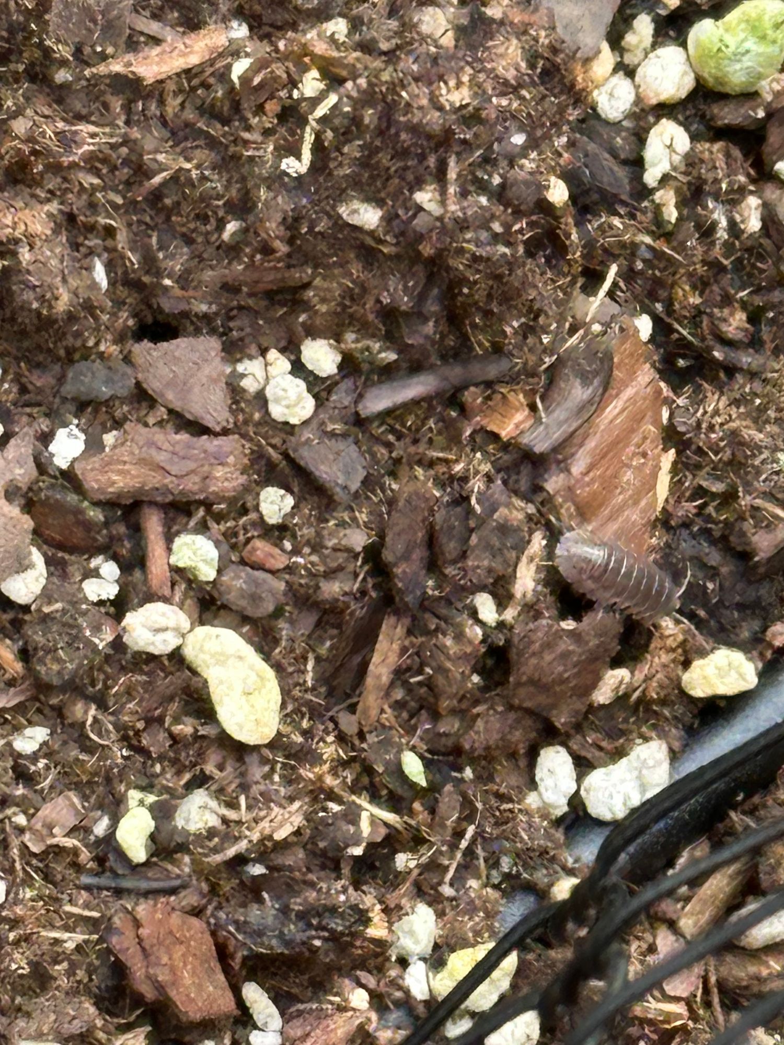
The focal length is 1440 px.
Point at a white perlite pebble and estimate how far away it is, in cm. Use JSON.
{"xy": [235, 683], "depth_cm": 12.2}
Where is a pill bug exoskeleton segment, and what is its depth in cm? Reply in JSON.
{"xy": [615, 576], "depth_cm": 12.8}
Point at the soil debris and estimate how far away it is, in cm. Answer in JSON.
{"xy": [164, 468], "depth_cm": 12.3}
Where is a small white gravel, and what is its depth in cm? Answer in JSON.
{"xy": [627, 781], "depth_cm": 12.9}
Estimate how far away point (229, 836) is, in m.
0.121
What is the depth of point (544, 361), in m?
0.129
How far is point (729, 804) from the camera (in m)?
0.125
